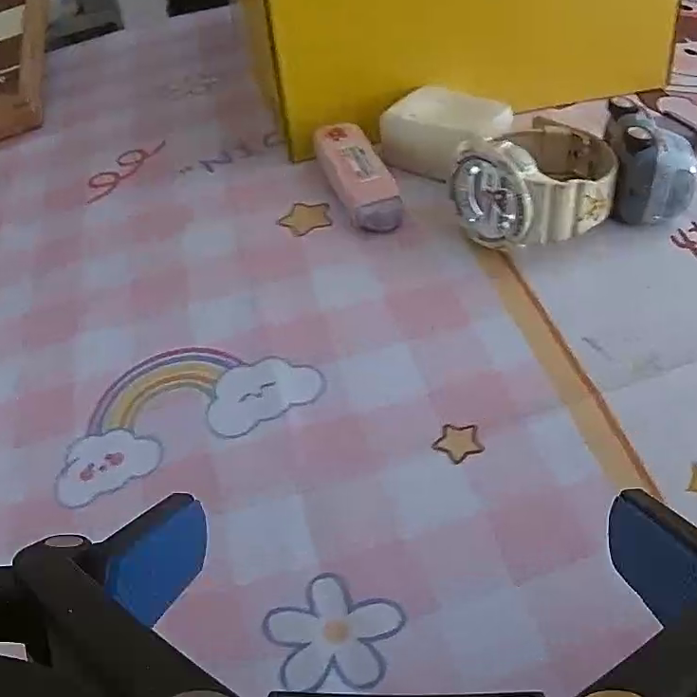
### For a vector drawn from the cream wristwatch to the pink eraser in image coordinates, does its horizontal component point right or left?
left

### Which side edge of the image is the cream wristwatch not nearer to than the pink eraser, right or left?
left

